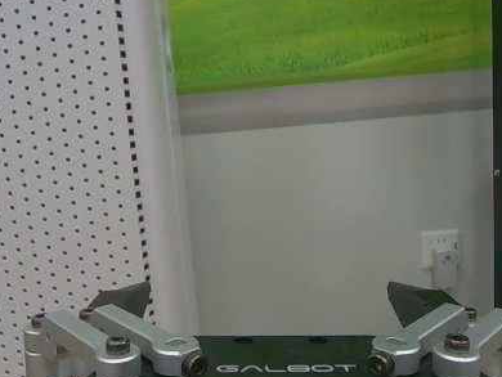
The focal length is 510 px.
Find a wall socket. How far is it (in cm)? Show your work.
Location: (435, 239)
Opposite edges: (421, 248), (458, 248)
Size in pixels = 458 - 421 = 37 px
Real size: about 8.0 cm
Depth = focal length * real size / size in pixels = 510 * 8.0 / 37 = 110.3 cm
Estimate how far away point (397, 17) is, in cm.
104.6
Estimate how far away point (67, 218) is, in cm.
56.1
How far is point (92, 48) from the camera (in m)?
0.536
